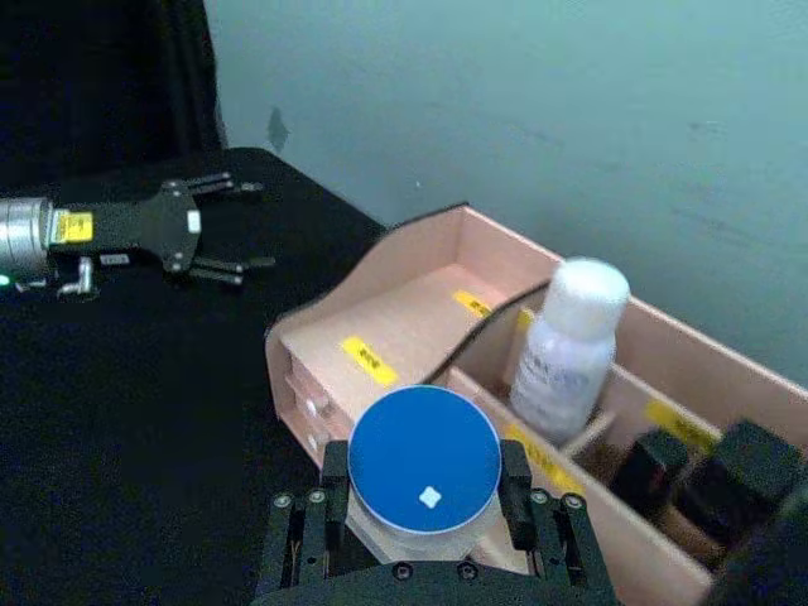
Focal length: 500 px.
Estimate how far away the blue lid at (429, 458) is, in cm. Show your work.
Physical span ≈ 4.6 cm
Endpoints: (349, 458), (500, 458)
Apparent span = 500 − 349 = 151 px
Depth = focal length × physical span ÷ apparent span = 500 × 4.6 ÷ 151 = 15.2 cm
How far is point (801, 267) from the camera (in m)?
0.319
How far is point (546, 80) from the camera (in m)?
0.409
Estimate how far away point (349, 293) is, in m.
0.371
